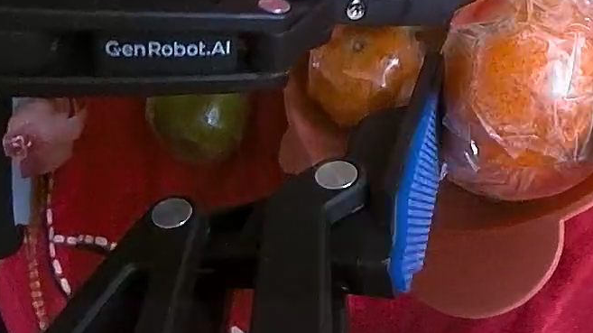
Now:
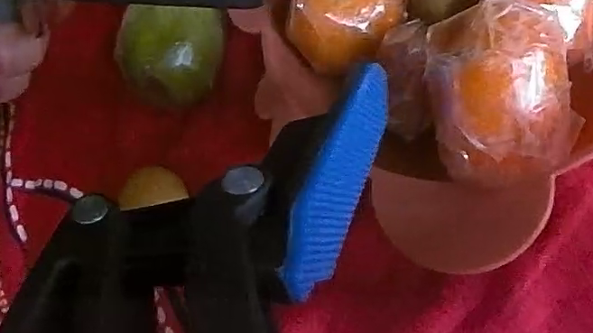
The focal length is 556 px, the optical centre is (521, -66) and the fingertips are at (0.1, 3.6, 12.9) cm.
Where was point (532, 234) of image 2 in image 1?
[544, 282]
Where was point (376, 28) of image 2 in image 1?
[392, 81]
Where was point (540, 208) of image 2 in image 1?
[549, 254]
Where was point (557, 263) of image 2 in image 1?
[572, 308]
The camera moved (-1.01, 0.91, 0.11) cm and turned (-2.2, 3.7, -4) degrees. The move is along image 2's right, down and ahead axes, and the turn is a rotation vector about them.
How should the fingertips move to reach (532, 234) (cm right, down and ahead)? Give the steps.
Match in image 1: (544, 282)
Lens distortion: significant, but it mostly cancels in the depth
Without the rotation = (544, 282) rotated by (2.2, -3.7, 4) degrees = (485, 253)
Shift in x = 485 − 532 = -47 px
Pixels from centre = 485 − 521 = -36 px
Depth = (focal length × move right − pixels from centre × move ahead) ÷ shift = (556 × (-1.01) − (-36) × 0.11) ÷ (-47) = (-561.56 − (-3.96)) ÷ (-47) = -557.6 ÷ (-47) = 11.9 cm
Right of the camera ≈ 0.2 cm
Down from the camera ≈ 7.2 cm
From the fingertips = (right, down, depth) − fingertips = (0.2, 7.2, 11.9) − (0.1, 3.6, 12.9) = (0.1, 3.6, -1.0) cm
Between the fingers? no
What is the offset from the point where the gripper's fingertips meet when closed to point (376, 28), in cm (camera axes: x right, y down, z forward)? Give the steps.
Match in image 1: (392, 81)
Lens distortion: small
Without the rotation = (392, 81) rotated by (2.2, -3.7, 4) degrees = (346, 50)
Shift in x = 346 − 376 = -30 px
Pixels from centre = 346 − 521 = -175 px
Depth = (focal length × move right − pixels from centre × move ahead) ÷ shift = (556 × (-1.01) − (-175) × 0.11) ÷ (-30) = (-561.56 − (-19.25)) ÷ (-30) = -542.31 ÷ (-30) = 18.1 cm
Right of the camera ≈ -4.9 cm
Down from the camera ≈ 3.2 cm
From the fingertips = (right, down, depth) − fingertips = (-4.9, 3.2, 18.1) − (0.1, 3.6, 12.9) = (-5.0, -0.4, 5.2) cm
Between the fingers? no
